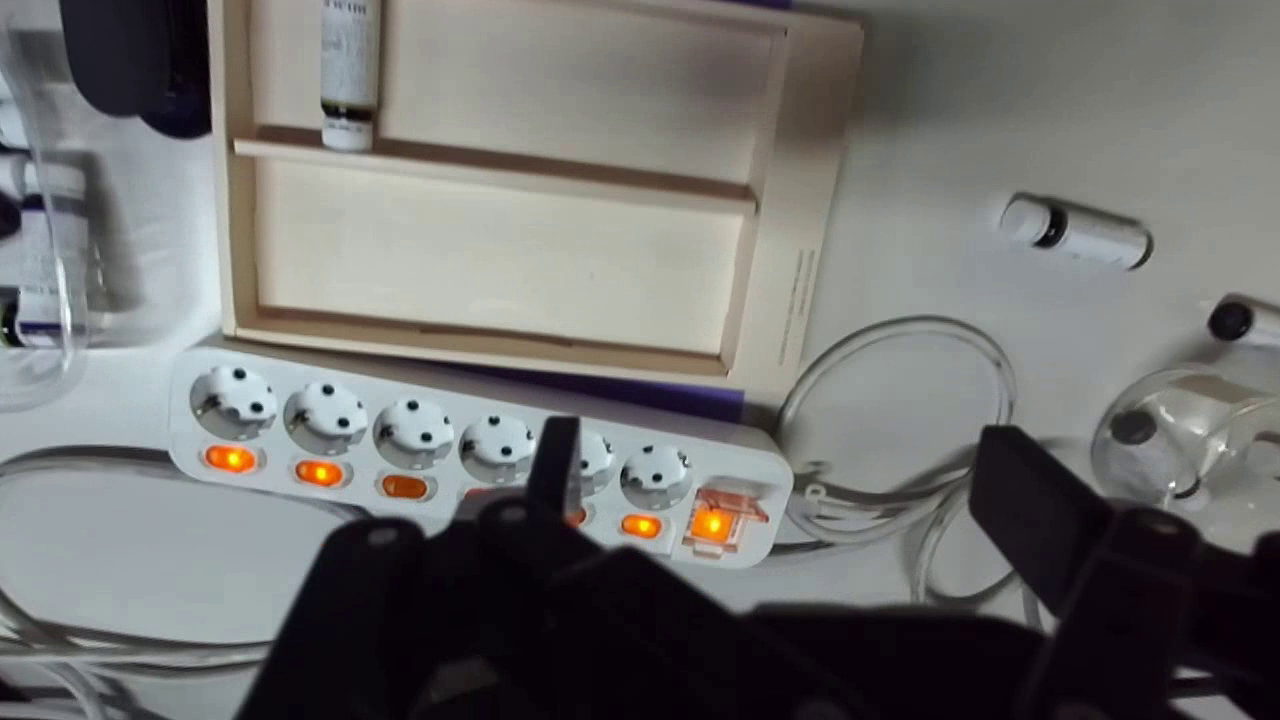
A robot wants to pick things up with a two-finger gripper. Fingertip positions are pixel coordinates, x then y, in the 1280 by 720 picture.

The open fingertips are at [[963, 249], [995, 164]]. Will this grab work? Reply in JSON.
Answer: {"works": false, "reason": "misses"}

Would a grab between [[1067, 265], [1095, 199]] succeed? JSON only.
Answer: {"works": true}

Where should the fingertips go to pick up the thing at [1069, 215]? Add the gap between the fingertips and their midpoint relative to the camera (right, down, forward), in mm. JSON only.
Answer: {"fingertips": [[1060, 272], [1095, 190]], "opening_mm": 46, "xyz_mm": [242, -73, 409]}

